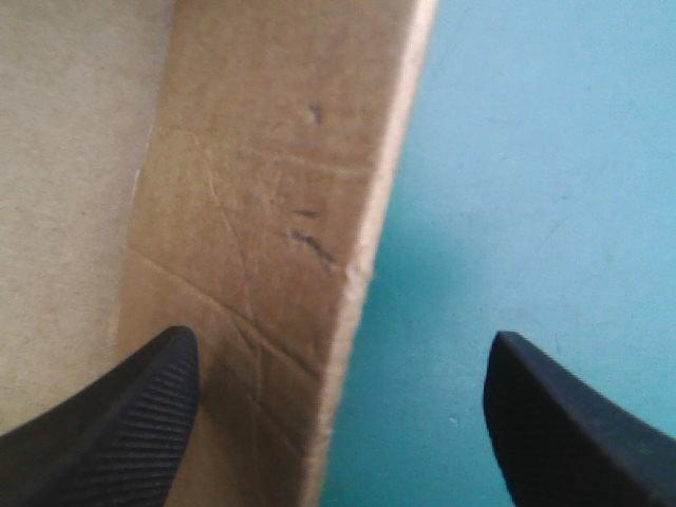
- How far does the surface at (389,330) sit from the surface at (354,461)? Report lengths in inches. Reply in plain English.
- About 2.1 in.
- Please tell me the depth of the surface at (50,334) as seen from the camera. Report lengths in inches. Reply in plain English.
- About 7.9 in.
- Estimate how far from the lens the surface at (389,330) is. Report lengths in inches. Reply in plain English.
- Close to 7.8 in.
